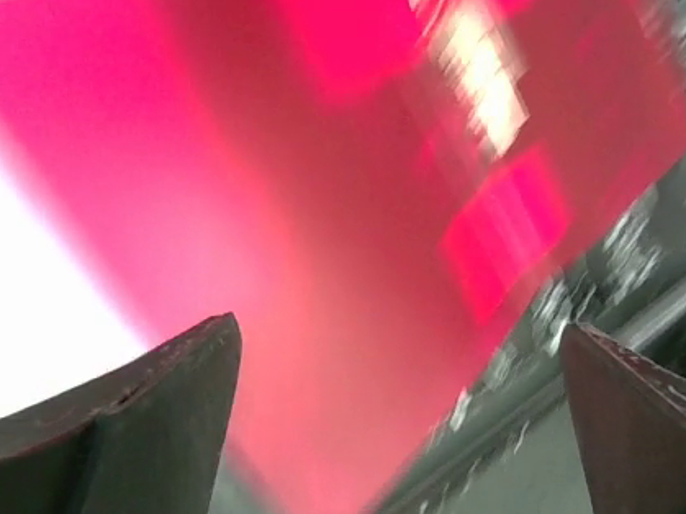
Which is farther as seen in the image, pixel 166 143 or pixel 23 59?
pixel 166 143

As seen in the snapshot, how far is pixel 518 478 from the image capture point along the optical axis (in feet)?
1.538

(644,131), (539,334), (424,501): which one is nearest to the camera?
(424,501)

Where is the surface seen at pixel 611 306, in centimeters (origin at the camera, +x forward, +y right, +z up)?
(51.2, 22.4, -4.2)

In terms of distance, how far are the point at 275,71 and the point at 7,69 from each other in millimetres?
134

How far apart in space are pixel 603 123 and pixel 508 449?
0.881 ft

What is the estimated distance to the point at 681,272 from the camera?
0.552 m

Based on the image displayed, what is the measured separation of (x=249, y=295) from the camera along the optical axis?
0.373m

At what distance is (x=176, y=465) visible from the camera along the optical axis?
0.111m

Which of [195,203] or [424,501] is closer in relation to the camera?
[195,203]

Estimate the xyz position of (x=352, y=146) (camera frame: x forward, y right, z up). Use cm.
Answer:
(39.8, 0.7, 6.9)

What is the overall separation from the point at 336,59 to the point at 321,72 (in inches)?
0.53

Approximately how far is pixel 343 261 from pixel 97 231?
0.139m

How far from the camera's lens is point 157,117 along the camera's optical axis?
13.61 inches

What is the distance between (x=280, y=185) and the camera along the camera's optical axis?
0.378 metres

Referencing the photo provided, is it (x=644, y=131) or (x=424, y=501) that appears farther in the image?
(x=644, y=131)

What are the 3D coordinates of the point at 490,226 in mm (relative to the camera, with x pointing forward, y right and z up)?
(449, 106, 22)

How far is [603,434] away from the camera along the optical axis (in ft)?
0.374

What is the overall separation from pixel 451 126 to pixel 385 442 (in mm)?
216

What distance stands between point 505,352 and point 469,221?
10.2 cm

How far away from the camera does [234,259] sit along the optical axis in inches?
14.47

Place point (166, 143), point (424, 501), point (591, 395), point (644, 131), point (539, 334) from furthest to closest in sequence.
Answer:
point (644, 131) > point (539, 334) > point (424, 501) > point (166, 143) > point (591, 395)

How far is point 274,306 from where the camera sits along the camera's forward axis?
380 millimetres
